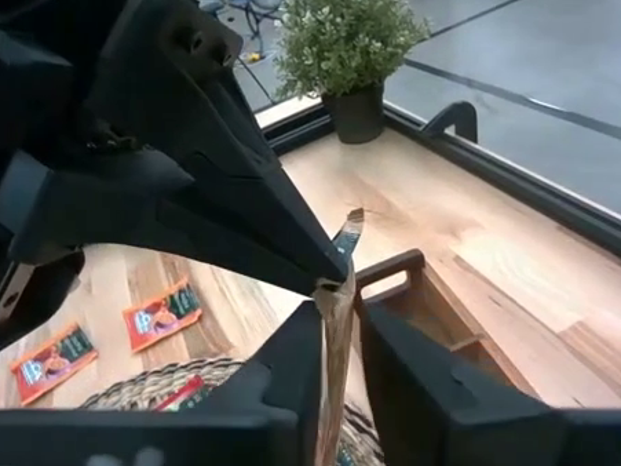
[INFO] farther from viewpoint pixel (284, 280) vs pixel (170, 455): Pixel (284, 280).
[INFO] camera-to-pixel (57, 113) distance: 4.1 inches.
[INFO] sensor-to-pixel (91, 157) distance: 4.4 inches.
